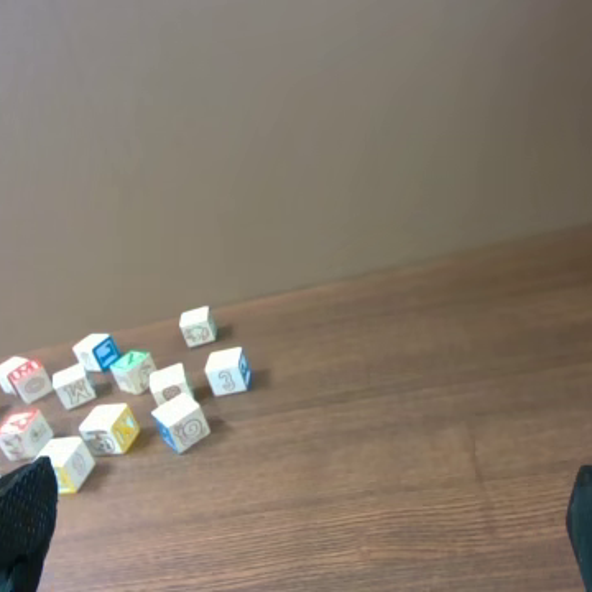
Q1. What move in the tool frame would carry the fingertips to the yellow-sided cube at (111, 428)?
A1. 16.0 cm to the left, then 19.8 cm down, then 26.4 cm forward.

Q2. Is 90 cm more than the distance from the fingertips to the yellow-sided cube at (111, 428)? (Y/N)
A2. Y.

